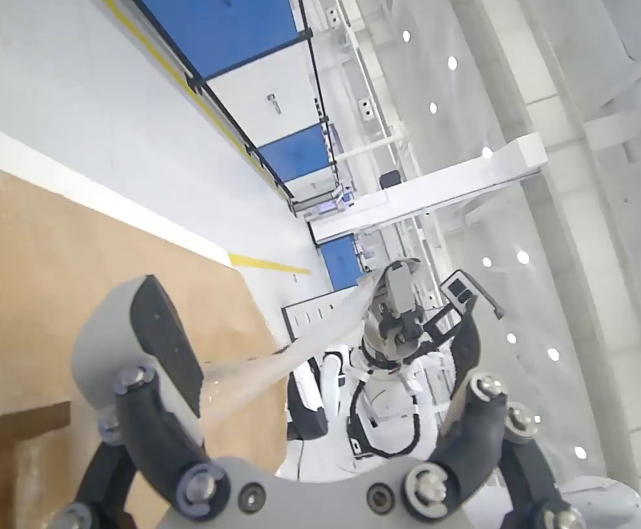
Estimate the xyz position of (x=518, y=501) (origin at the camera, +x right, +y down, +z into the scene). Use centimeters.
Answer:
(4.7, 5.6, 6.6)

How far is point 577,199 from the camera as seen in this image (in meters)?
4.82

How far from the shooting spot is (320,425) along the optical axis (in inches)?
83.36

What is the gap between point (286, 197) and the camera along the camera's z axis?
5.70m

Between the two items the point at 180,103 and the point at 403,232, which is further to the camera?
the point at 403,232

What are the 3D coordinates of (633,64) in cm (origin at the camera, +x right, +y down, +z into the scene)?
(381.7, -246.5, 346.8)

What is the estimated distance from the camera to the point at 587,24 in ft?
12.55

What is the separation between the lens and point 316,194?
605.9cm

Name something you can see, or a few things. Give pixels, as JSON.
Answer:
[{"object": "clear tape strip", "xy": [272, 365]}]

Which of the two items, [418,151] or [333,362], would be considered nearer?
[333,362]

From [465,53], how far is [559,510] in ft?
22.89

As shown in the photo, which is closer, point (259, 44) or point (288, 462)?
point (288, 462)

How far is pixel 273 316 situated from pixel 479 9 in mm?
5847

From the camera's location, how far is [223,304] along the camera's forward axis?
32.8 cm

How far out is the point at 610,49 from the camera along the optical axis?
144.91 inches

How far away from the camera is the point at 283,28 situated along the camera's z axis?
2.49 meters

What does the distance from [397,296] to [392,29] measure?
7.20m

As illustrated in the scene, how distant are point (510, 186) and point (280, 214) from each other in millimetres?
4358
